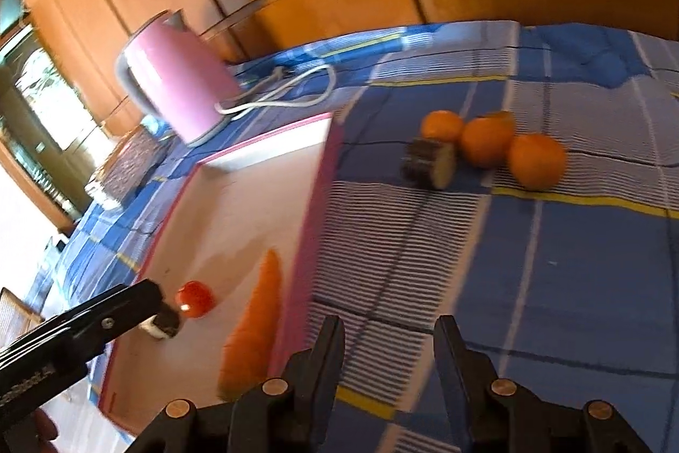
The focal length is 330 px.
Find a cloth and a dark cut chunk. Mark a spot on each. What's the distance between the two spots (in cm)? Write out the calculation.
Cloth: pixel (584, 270), depth ≈ 16.1 cm
Dark cut chunk: pixel (431, 163), depth ≈ 21.5 cm
Offset in the image plane ≈ 10.5 cm
Depth offset = 21.5 - 16.1 = 5.4 cm
Total distance = √(offset in the image plane² + depth offset²) = √(10.5² + 5.4²) = 11.8 cm
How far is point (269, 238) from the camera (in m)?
0.255
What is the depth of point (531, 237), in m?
0.186
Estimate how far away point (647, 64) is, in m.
0.235
